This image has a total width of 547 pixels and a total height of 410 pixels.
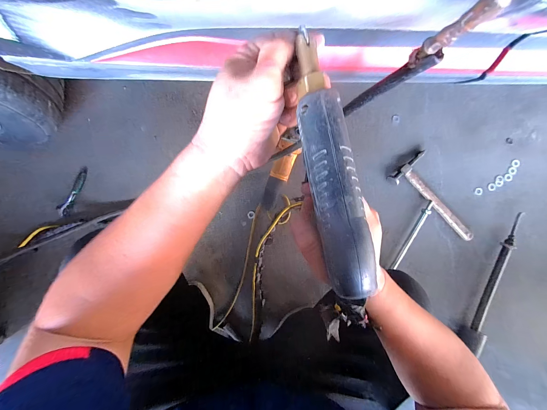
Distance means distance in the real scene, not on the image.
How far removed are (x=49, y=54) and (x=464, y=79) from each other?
1.963 ft

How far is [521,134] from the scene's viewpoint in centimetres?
71.4

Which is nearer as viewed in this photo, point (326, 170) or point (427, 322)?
point (326, 170)

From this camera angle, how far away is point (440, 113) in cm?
72.2

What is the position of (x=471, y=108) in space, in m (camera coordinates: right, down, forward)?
(0.615, -0.299, 0.714)

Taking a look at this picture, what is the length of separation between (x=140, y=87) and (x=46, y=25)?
1.839ft

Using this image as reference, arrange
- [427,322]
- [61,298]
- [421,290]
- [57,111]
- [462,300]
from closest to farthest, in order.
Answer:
[61,298], [427,322], [421,290], [57,111], [462,300]

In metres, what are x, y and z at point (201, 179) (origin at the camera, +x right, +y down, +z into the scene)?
(-0.063, -0.023, 0.201)

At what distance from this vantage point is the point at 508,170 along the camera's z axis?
28.34 inches

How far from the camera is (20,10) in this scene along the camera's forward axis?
0.748 feet

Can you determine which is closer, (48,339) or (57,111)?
(48,339)

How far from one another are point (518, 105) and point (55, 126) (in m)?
1.333

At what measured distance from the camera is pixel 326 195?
6.98 inches

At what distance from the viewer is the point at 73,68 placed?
33.6cm

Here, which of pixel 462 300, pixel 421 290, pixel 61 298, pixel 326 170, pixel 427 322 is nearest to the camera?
pixel 326 170

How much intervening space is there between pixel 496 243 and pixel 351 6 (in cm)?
86.3

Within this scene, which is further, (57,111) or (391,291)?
(57,111)

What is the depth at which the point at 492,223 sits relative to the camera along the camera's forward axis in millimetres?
717

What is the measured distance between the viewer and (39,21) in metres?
0.242

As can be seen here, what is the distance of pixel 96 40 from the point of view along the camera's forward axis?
0.290 m

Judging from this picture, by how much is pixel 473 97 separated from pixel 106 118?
3.797ft

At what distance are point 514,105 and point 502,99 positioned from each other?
38 millimetres

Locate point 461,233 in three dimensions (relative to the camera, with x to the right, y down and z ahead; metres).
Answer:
(0.571, 0.086, 0.698)
